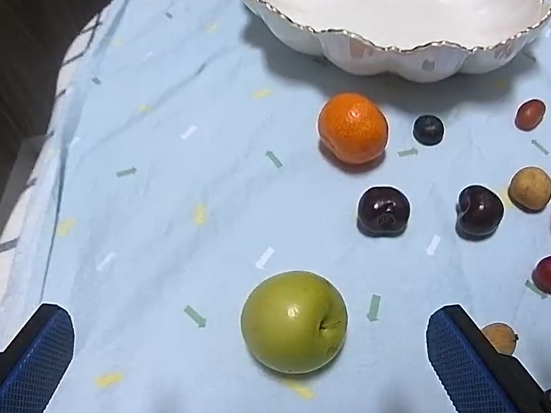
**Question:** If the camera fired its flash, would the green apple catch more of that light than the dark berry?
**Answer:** yes

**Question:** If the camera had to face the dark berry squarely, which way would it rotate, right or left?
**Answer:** right

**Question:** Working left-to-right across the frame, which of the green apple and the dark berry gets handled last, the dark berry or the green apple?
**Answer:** the dark berry

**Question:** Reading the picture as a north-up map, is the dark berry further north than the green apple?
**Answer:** yes

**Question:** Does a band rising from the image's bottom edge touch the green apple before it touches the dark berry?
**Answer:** yes

